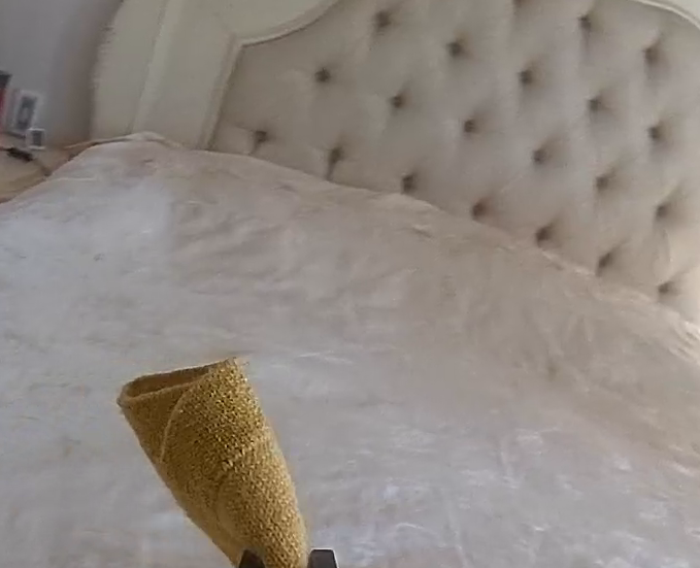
<question>How far back from the lens is the surface at (533, 292)? Reply in plain English.</question>
<answer>Roughly 1.28 m from the viewpoint.</answer>
<question>Which is closer: the surface at (515, 137), the surface at (29, 259)? Reply in plain English.</question>
<answer>The surface at (29, 259) is nearer the lens.</answer>
<question>Please compute the straight-line distance between the surface at (165, 157) and the surface at (515, 137). Reply in plain English.</question>
<answer>Around 0.68 m, point to point.</answer>
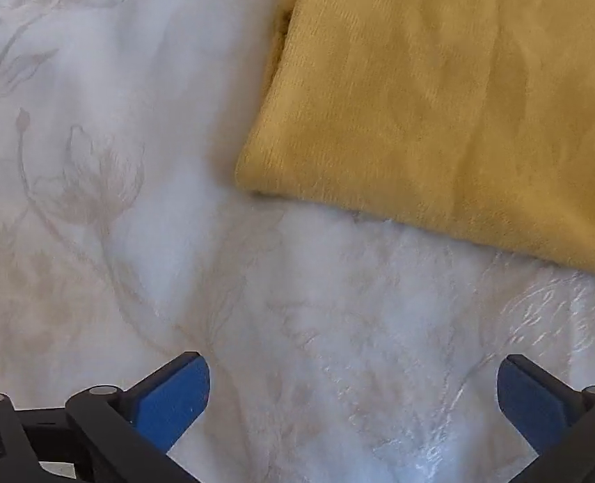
<question>How far back from the lens is the surface at (494, 72)? Reply in plain English.</question>
<answer>Roughly 0.19 m from the viewpoint.</answer>
<question>Which is closer: the surface at (69, 21), the surface at (215, 242)? Reply in plain English.</question>
<answer>The surface at (215, 242) is nearer the lens.</answer>
<question>Please compute the straight-line distance between the surface at (494, 72) and the surface at (180, 136). Reply in plain English.</question>
<answer>Around 0.12 m, point to point.</answer>
